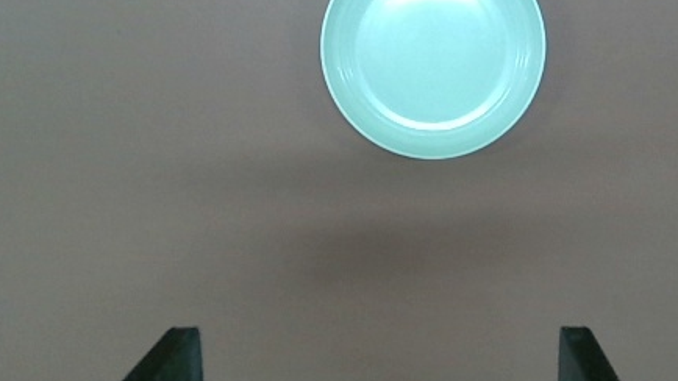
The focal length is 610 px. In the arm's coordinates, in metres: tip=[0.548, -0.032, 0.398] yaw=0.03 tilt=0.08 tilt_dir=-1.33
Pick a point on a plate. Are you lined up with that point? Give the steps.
Plate: at (435, 46)
Where the gripper would land: (401, 106)
Gap right in the picture ≈ 0.032 m
Gap up in the picture ≈ 0.054 m
Picture right, in the arm's axes = (cos(yaw), sin(yaw)) = (cos(0.03), sin(0.03)) = (1.000, 0.030)
Picture up, in the arm's axes = (-sin(yaw), cos(yaw)) = (-0.030, 1.000)
Move = gap right * picture right + gap up * picture up = 0.032 * (1.000, 0.030) + 0.054 * (-0.030, 1.000) = (0.030, 0.055) m
Goal = tip + move = (0.548, -0.032) + (0.030, 0.055) = (0.578, 0.023) m
Length of the move = sqrt(0.030^2 + 0.055^2) = 0.063 m
Lined up (within 0.02 m)? 0.063 >= 0.02, so no
